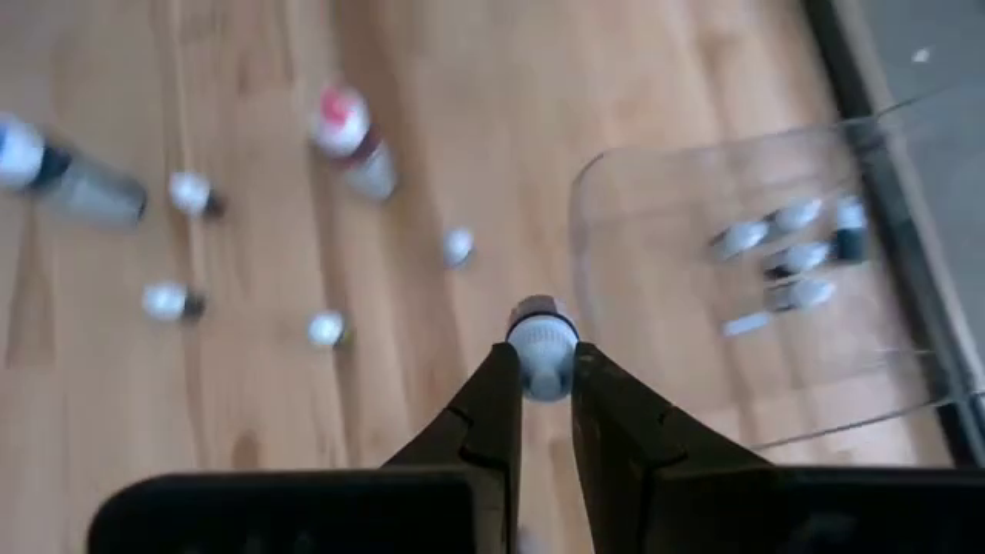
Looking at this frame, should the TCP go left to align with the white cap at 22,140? yes
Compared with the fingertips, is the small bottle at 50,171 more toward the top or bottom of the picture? top
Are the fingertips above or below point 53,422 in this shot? above
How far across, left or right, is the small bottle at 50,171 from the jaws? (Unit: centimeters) 26.0 cm left
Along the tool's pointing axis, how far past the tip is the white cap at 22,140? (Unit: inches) 6.9 in
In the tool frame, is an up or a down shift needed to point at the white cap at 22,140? up
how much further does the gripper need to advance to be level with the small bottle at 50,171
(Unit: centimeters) 18.2 cm
